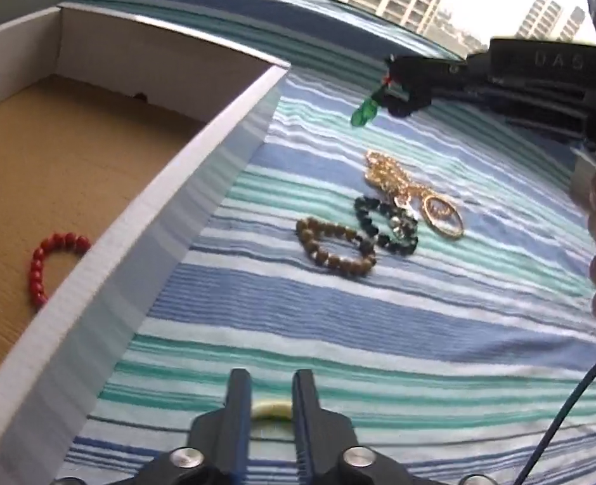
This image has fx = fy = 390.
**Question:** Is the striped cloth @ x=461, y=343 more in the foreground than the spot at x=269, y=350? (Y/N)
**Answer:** N

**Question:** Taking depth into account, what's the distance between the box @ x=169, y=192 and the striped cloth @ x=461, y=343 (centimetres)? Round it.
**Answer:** The distance is about 31 cm.

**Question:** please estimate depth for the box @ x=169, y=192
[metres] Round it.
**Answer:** Looks like 0.20 m.

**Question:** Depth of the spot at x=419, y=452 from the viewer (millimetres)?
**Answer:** Around 259 mm.

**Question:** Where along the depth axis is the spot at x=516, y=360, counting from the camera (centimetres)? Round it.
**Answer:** Looks like 37 cm.

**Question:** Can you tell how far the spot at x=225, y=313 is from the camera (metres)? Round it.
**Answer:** 0.28 m, roughly.

